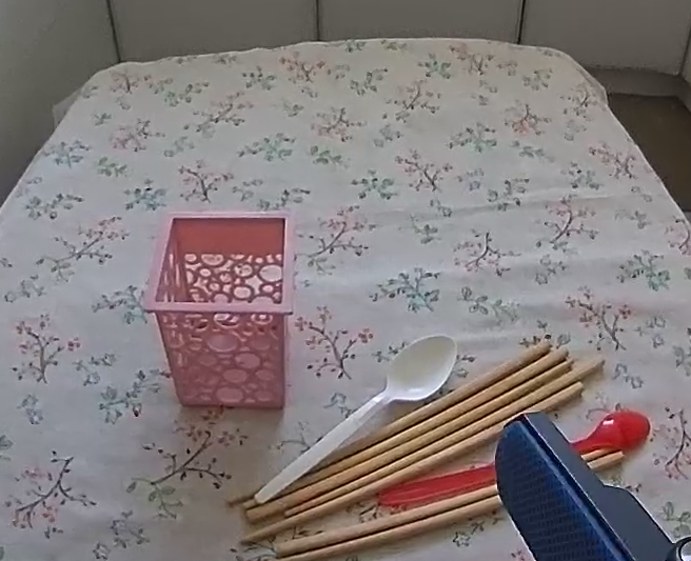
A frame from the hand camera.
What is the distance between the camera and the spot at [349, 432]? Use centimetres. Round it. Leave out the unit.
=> 38
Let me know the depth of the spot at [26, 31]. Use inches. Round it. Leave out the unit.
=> 31
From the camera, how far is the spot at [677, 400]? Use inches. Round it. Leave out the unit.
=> 16
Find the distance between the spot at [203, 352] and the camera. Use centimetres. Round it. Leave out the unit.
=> 36
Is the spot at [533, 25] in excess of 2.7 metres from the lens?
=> No
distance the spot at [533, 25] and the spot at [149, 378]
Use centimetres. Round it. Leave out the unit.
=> 109
